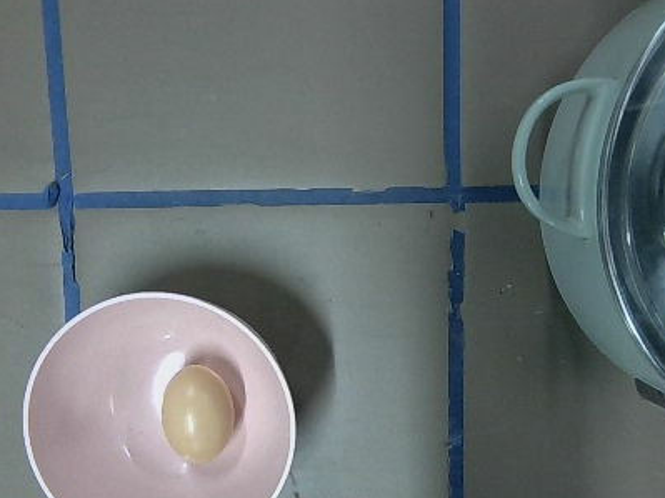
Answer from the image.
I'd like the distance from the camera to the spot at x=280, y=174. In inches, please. It's roughly 18.9 inches from the lens.
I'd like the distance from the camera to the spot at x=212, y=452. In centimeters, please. 45.9 centimeters or so.
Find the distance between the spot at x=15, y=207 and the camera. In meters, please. Roughly 0.492 meters from the viewpoint.
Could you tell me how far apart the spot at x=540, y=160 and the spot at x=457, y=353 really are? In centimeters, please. Around 13.0 centimeters, point to point.
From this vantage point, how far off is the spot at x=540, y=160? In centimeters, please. 46.6 centimeters or so.
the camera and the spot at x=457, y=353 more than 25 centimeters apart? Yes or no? yes
